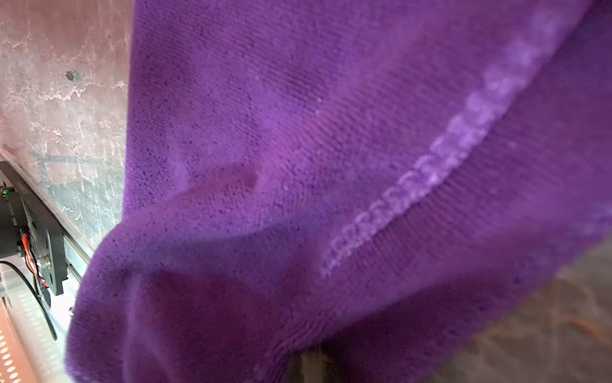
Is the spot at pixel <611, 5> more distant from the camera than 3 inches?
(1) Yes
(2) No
2
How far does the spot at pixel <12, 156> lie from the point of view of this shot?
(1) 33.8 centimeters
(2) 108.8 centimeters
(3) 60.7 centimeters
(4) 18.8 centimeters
1
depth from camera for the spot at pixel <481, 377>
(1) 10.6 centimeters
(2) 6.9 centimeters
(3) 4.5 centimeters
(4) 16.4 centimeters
2
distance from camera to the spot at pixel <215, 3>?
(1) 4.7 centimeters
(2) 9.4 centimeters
2
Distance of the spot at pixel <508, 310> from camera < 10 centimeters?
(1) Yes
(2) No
1
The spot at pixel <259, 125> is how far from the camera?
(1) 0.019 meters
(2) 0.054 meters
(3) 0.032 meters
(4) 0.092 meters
4
